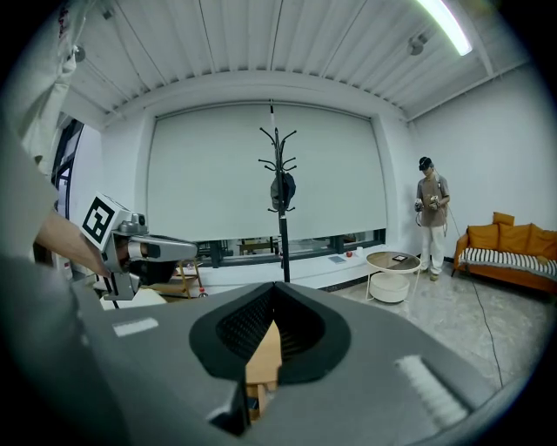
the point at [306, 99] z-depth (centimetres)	147
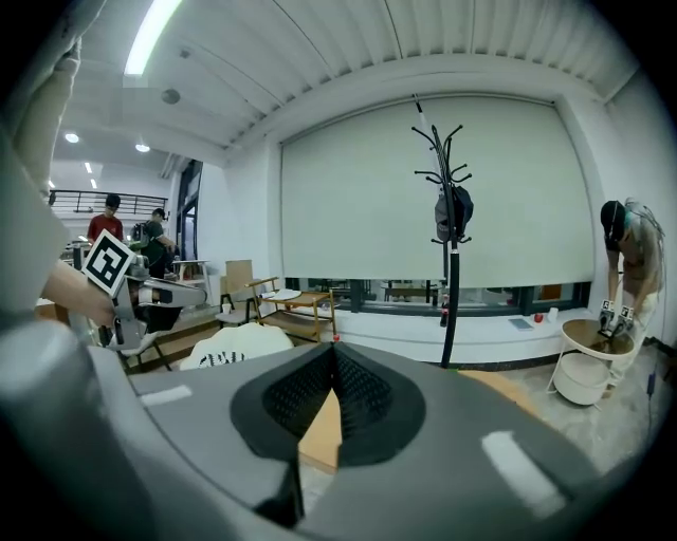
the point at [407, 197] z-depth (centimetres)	125
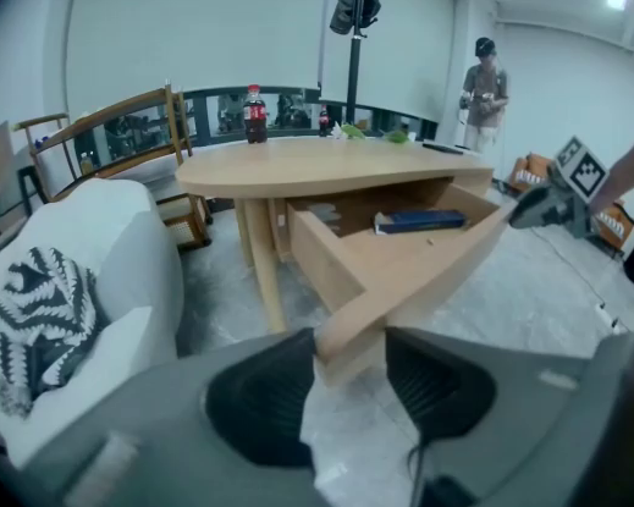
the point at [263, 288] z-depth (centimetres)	33
